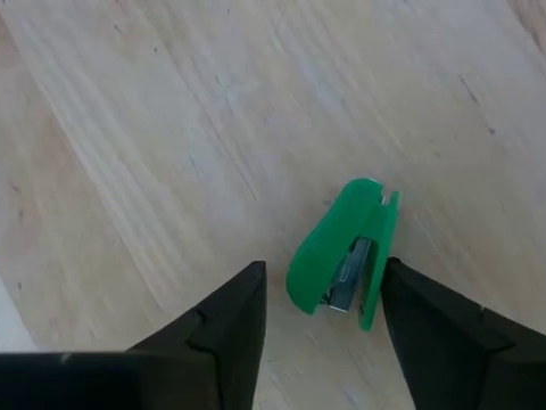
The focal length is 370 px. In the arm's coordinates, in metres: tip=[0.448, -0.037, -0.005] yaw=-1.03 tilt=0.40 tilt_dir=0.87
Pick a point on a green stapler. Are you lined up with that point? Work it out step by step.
Green stapler: at (345, 262)
Where the gripper would land: (322, 273)
Gap right in the picture ≈ 0.007 m
Gap up in the picture ≈ 0.005 m
Picture right, in the arm's axes = (cos(yaw), sin(yaw)) = (cos(-1.03), sin(-1.03)) = (0.515, -0.857)
Picture up, in the arm's axes = (-sin(yaw), cos(yaw)) = (0.857, 0.515)
Move = gap right × picture right + gap up × picture up = 0.007 × (0.515, -0.857) + 0.005 × (0.857, 0.515) = (0.008, -0.003) m
Target = tip + move = (0.448, -0.037) + (0.008, -0.003) = (0.456, -0.040) m
Length of the move = √(0.008² + (-0.003)²) = 0.009 m
Lined up (within 0.02 m)? 0.009 < 0.02, so yes
